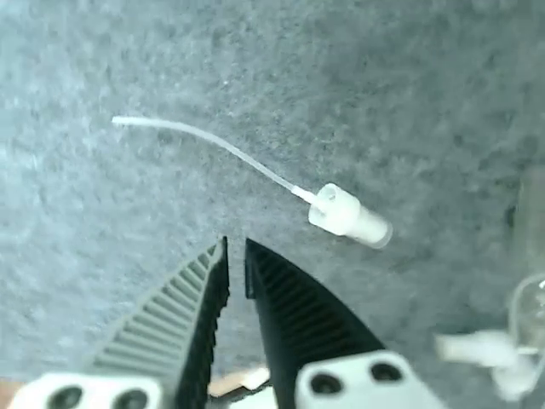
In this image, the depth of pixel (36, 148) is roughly 19 cm.
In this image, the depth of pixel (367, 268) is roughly 22 cm.
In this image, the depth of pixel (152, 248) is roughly 21 cm.
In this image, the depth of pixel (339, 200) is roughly 20 cm.
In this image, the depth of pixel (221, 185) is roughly 20 cm.
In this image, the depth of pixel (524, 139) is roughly 19 cm.
